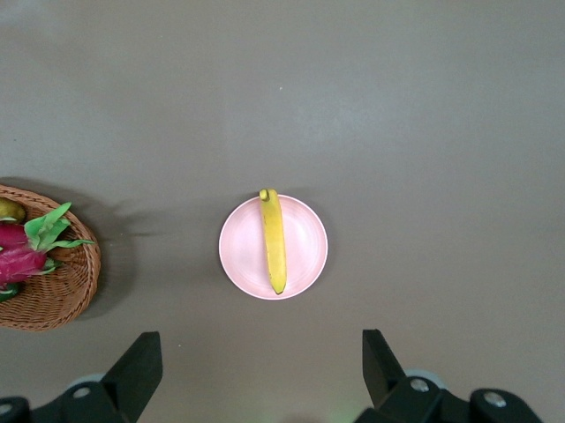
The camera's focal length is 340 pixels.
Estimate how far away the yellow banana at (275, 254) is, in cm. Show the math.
Physical size ≈ 18.7 cm
Endpoints: (268, 189), (280, 292)
Apparent size = √((280 - 268)² + (292 - 189)²) = 104 px
Distance = focal length × physical size / apparent size = 340 × 18.7 / 104 = 61.1 cm
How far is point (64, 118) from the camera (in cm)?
60.7
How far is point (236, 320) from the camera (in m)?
0.667
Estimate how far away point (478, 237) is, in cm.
65.0
